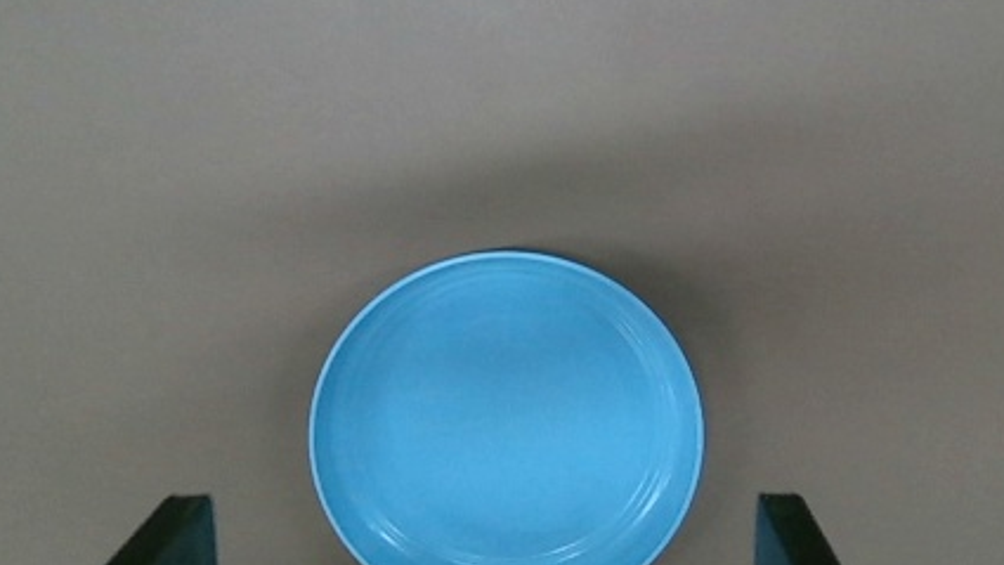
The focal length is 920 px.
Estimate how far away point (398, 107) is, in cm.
45.8
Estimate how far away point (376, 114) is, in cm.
45.8
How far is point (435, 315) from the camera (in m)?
0.47
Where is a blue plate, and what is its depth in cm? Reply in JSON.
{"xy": [504, 436], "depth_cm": 47.8}
